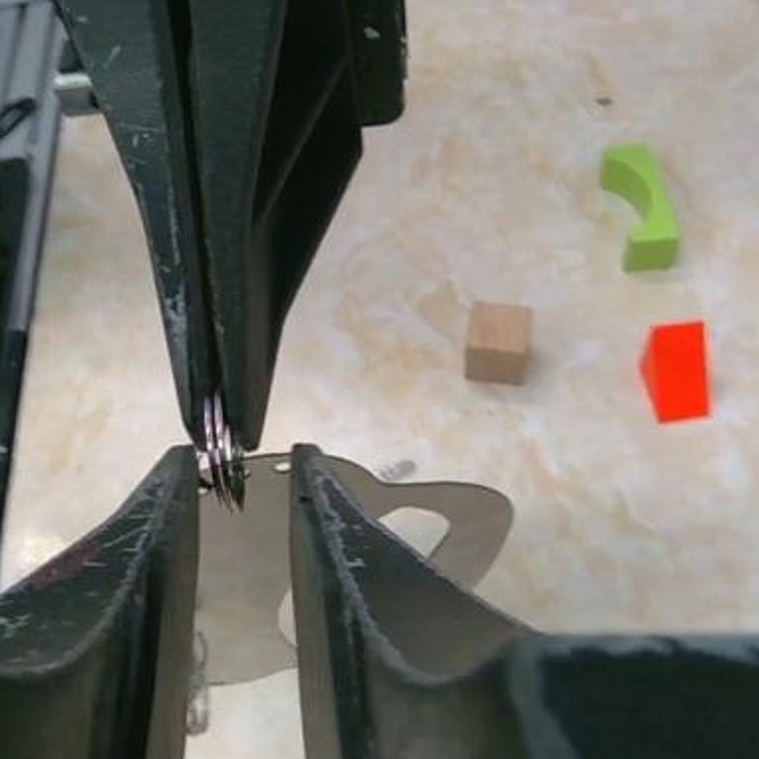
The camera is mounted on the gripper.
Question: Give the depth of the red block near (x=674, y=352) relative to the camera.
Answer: 41.2 cm

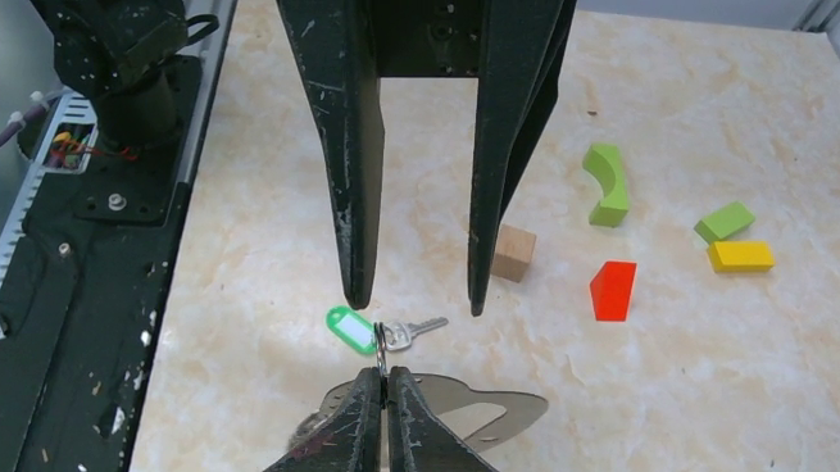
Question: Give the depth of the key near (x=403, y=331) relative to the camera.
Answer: 42.3 cm

